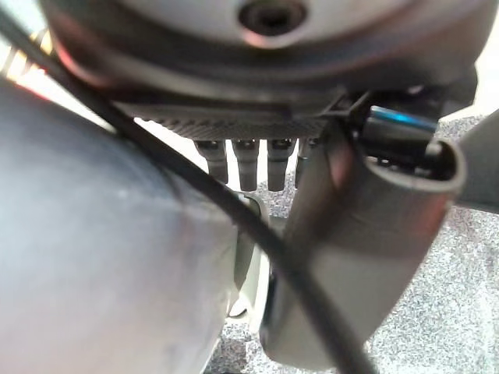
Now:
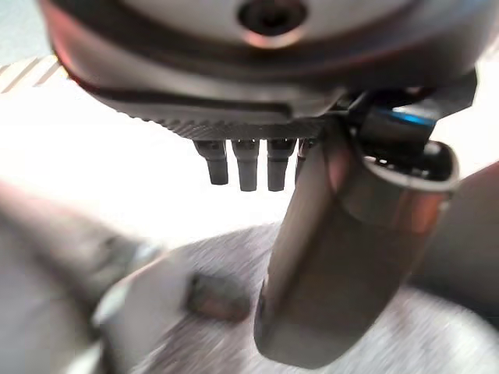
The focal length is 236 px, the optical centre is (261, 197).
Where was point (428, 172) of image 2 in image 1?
on the gripper
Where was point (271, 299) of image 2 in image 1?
on the gripper
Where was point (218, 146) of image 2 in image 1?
on the gripper
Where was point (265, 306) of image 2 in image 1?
on the gripper
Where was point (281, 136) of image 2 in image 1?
on the gripper
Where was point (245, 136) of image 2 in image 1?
on the gripper
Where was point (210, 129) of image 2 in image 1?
on the gripper
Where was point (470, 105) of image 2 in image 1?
on the gripper
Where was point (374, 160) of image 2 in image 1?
on the gripper
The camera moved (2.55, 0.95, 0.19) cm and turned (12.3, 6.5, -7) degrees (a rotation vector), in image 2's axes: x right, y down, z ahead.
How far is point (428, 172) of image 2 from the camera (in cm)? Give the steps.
Same point in image 1: it moves with the camera, so can't triangulate
Estimated depth ~ 5.4 cm
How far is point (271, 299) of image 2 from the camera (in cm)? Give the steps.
Same point in image 1: it moves with the camera, so can't triangulate
Estimated depth ~ 7.7 cm
